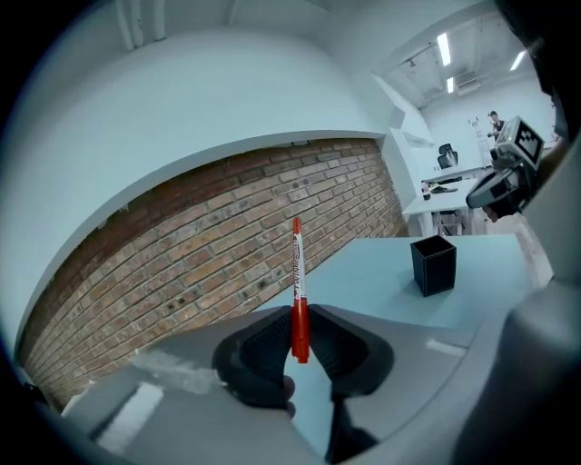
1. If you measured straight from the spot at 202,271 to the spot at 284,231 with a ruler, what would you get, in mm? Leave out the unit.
384
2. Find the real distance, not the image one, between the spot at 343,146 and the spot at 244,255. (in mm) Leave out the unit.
954
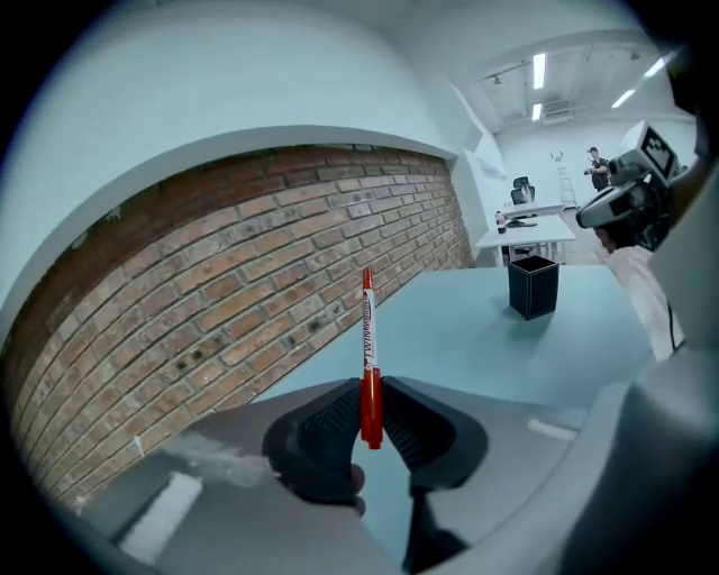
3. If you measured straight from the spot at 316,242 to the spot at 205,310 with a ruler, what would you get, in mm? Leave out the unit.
370
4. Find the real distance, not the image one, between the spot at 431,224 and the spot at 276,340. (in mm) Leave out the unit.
984
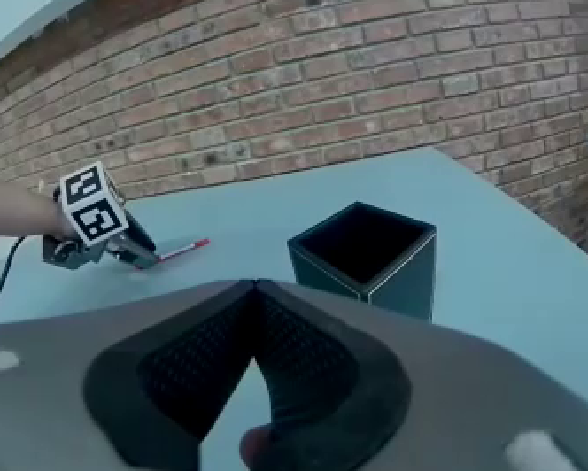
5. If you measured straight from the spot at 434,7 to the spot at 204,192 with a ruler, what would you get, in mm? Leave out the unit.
779
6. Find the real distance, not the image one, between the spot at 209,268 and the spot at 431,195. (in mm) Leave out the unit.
384
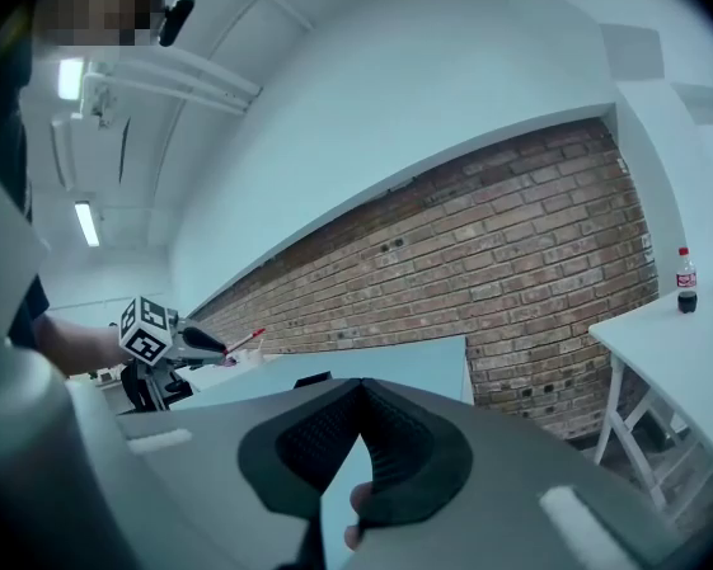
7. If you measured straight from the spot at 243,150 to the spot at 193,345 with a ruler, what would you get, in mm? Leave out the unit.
1445
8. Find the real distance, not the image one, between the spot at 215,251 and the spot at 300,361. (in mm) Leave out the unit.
1253
